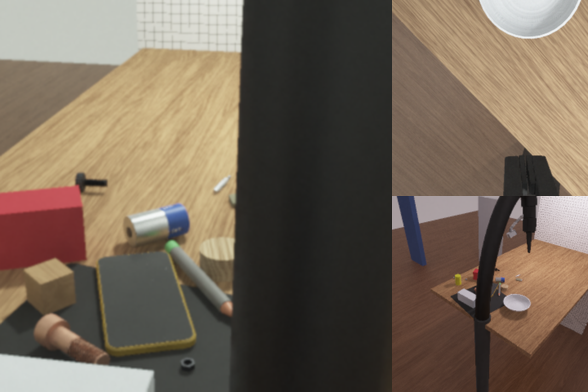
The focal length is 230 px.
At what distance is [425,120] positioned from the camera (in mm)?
1960

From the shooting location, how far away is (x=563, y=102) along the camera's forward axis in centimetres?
43.8

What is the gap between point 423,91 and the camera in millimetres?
1794

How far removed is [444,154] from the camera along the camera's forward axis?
6.942ft

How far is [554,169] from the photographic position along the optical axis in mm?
535

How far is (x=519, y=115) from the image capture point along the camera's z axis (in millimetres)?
487
